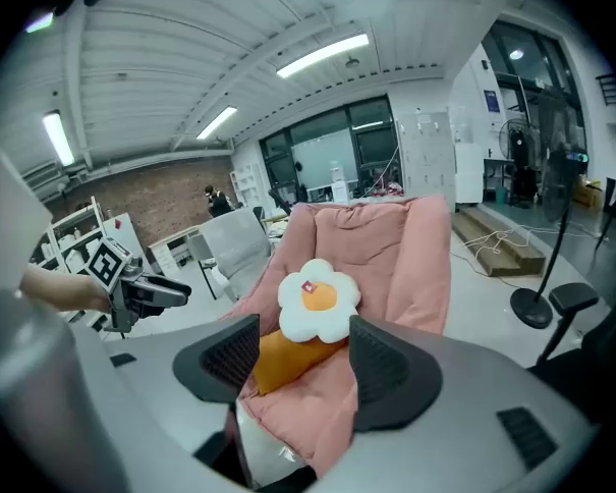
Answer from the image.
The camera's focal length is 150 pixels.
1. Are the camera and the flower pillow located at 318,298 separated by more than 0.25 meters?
Yes.
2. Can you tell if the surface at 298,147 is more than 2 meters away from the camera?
Yes.
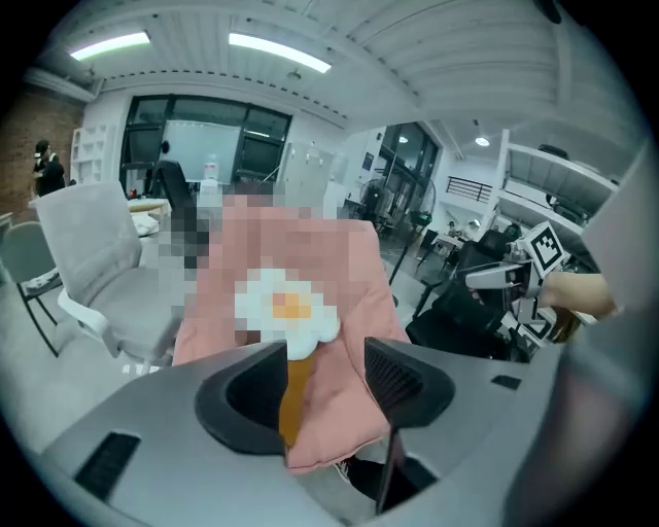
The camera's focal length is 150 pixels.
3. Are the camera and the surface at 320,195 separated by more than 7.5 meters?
No.
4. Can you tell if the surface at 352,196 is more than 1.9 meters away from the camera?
Yes.
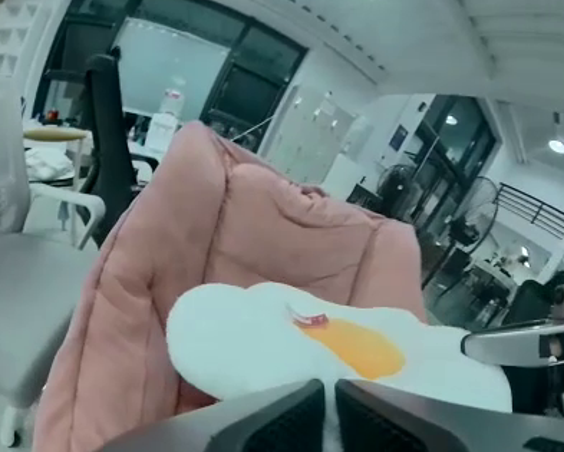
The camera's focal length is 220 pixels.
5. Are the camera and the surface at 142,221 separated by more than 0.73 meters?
No.
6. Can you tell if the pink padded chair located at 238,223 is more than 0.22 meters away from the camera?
Yes.
